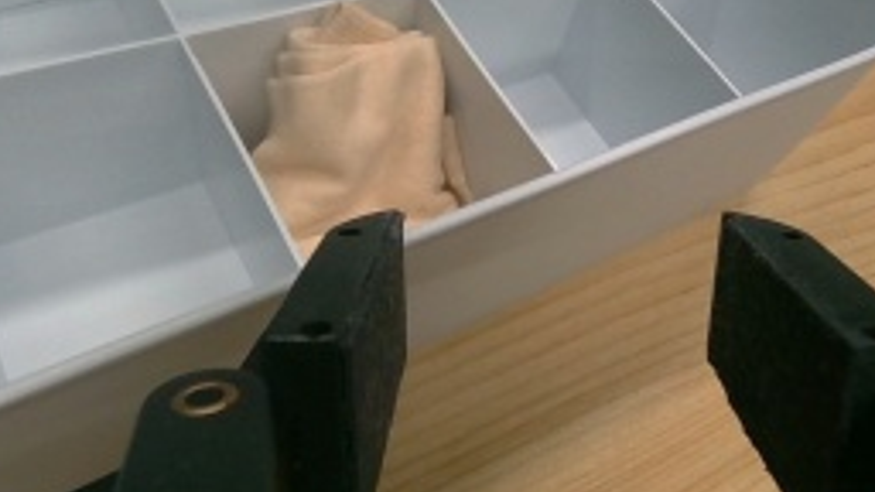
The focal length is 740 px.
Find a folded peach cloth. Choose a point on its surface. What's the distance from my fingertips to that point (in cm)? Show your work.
Where the fingertips would meet: at (556, 272), depth ≈ 11.2 cm
Folded peach cloth: at (353, 128), depth ≈ 17.2 cm
Ahead = object depth − fingertip depth = 17.2 − 11.2 = 6.0 cm
Right of the fingertips ≈ -4.1 cm
Down from the fingertips ≈ -3.0 cm
Straight-line distance = √(ahead² + right² + down²) = √(6.0² + (-4.1)² + (-3.0)²) = 7.9 cm
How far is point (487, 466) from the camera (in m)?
0.18
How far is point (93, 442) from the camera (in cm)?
10.6
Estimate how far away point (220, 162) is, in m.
0.17
